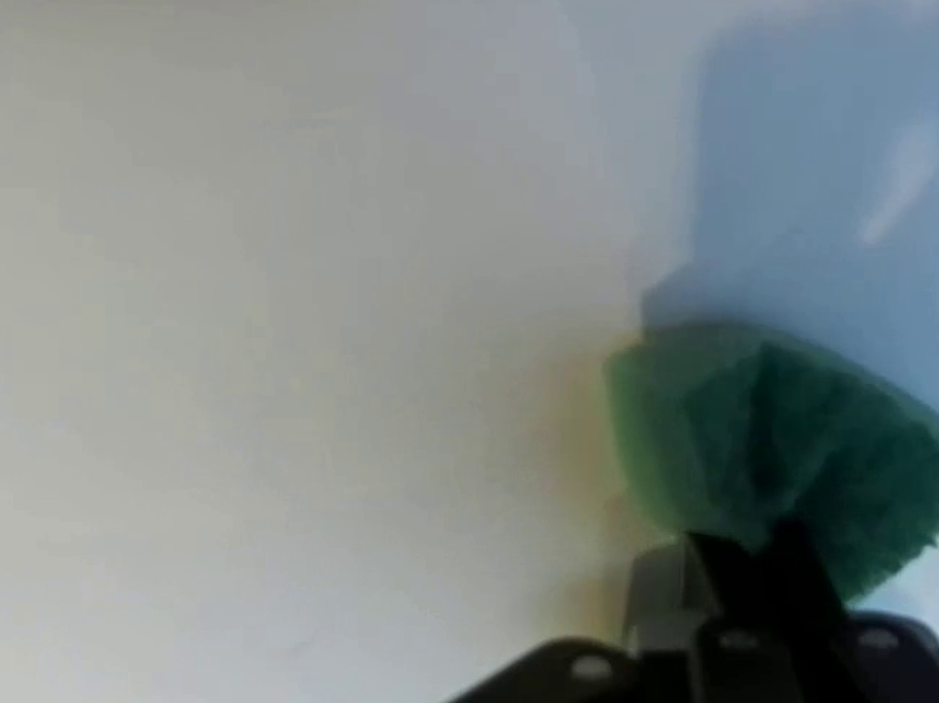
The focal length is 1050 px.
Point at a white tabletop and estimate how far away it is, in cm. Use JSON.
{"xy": [196, 388], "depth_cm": 16.3}
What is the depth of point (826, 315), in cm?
16.7
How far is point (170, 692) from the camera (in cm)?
18.1
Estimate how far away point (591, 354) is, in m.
0.166
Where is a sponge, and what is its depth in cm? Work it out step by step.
Location: (887, 455)
Endpoints: (751, 548), (829, 351)
Size in pixels = √((829 - 751)² + (548 - 351)²) = 212 px
Real size ≈ 3.2 cm
Depth = focal length × real size / size in pixels = 1050 × 3.2 / 212 = 15.8 cm
